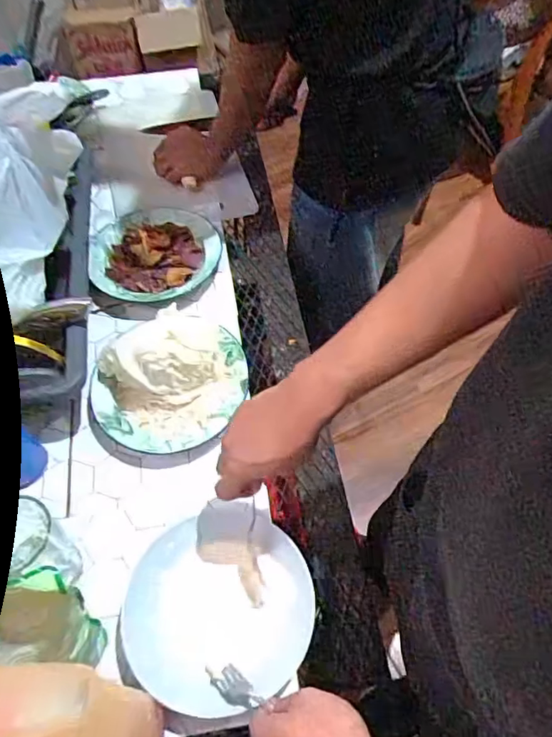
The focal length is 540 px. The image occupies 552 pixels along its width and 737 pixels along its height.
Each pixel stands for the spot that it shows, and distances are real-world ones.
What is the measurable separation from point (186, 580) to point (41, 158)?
566 mm

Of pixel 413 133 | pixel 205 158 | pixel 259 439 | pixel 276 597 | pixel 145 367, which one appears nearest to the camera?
pixel 259 439

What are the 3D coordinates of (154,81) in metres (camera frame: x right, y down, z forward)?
(-0.262, -0.616, 1.153)

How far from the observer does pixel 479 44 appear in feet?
2.33

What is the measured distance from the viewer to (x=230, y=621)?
22.85 inches

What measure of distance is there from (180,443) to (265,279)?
1.041 feet

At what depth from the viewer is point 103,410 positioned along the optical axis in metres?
0.72

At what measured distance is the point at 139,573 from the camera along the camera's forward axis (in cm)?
58.8

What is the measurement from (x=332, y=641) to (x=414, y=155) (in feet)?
2.44

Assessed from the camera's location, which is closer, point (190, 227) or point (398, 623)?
point (398, 623)

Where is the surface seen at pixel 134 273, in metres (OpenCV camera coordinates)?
(-0.221, -0.149, 0.838)

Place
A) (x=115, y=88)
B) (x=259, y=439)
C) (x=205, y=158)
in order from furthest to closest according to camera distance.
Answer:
(x=115, y=88) → (x=205, y=158) → (x=259, y=439)

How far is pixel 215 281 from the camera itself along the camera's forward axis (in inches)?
33.61

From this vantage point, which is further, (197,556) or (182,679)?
(197,556)

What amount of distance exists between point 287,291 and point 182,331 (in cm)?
22.8

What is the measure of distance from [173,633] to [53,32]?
5.400 ft

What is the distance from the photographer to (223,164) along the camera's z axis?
97.8cm

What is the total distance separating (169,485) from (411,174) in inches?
25.86

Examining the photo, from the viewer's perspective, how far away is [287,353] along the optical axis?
793mm

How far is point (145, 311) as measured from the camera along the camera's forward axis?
2.697 ft

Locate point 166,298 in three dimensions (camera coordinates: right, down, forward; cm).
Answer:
(-16.6, -10.6, 81.5)

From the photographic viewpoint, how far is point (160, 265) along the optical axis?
0.85m
